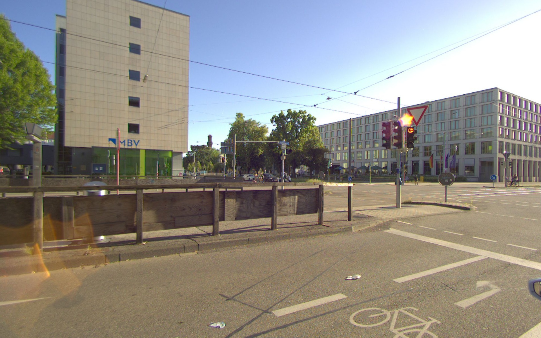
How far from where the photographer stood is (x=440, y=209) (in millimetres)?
10567

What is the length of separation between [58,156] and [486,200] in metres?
52.8

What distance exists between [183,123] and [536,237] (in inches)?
1502

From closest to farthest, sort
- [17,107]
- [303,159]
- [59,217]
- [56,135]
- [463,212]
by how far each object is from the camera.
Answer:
[59,217] < [463,212] < [17,107] < [56,135] < [303,159]

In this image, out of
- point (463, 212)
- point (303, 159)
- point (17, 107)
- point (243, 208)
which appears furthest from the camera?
point (303, 159)

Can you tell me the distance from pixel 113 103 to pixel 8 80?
12481 mm

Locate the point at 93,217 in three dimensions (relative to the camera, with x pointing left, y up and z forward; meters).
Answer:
(3.05, -0.76, 4.73)

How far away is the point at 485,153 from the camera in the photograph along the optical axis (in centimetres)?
7115

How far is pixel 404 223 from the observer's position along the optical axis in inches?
312

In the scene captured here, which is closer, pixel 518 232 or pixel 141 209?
pixel 141 209

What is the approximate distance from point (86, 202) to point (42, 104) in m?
30.2

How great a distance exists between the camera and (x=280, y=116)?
64.8 m

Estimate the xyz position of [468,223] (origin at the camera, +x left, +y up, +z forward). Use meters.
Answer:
(-5.82, -1.49, 8.23)

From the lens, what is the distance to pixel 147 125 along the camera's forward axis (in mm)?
36578

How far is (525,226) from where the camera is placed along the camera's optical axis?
787 centimetres

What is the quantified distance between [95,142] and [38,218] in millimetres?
34603

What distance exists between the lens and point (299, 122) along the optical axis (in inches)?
2644

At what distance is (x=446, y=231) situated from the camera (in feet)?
23.3

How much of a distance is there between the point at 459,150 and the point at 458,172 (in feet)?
19.2

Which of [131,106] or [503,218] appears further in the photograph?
[131,106]

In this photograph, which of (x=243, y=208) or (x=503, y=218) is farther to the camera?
(x=503, y=218)

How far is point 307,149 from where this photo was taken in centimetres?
5928

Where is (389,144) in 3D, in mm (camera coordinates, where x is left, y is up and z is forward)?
(-4759, 1038, 11306)
